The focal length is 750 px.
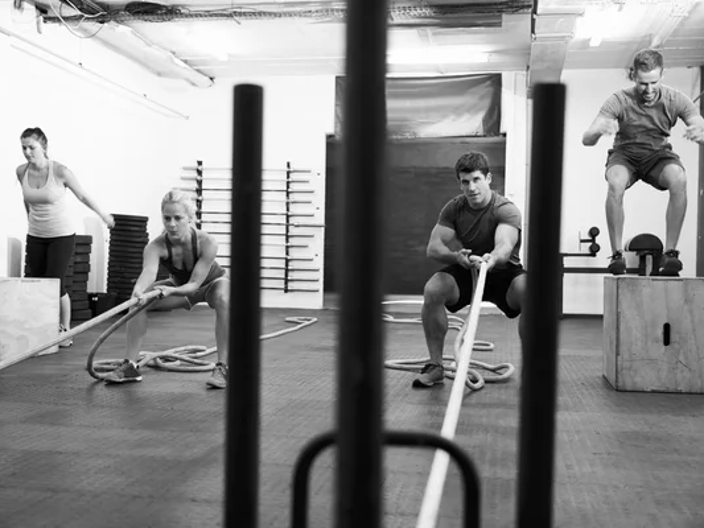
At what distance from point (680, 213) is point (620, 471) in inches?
93.5

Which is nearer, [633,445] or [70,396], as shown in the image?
[633,445]

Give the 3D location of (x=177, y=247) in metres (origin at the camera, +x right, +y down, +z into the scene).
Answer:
(-0.95, -0.09, 4.11)

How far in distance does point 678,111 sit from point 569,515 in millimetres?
3151

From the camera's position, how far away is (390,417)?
3294 mm

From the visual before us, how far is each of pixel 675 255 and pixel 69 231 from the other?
4.05 meters

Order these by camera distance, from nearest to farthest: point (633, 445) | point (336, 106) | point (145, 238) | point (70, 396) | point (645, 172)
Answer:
point (633, 445), point (70, 396), point (645, 172), point (145, 238), point (336, 106)

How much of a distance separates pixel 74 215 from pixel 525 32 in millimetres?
5239

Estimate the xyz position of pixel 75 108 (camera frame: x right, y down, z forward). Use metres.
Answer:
(-2.90, -1.63, 7.87)

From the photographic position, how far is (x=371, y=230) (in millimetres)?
495

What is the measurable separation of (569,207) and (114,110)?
5638 mm

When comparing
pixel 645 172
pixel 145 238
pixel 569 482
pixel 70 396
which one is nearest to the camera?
pixel 569 482

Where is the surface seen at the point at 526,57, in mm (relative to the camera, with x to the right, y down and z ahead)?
(2121, -2516, 9193)

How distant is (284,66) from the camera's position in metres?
9.72

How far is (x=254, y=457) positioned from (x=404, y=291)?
35.6ft

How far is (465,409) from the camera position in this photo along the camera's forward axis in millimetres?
3460

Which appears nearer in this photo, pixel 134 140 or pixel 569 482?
pixel 569 482

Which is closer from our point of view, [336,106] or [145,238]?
[145,238]

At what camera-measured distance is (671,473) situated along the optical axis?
250 centimetres

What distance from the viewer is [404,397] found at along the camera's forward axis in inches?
147

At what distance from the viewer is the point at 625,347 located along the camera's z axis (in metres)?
3.93

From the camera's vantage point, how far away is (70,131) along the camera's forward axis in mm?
7786

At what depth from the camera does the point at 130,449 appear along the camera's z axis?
270cm
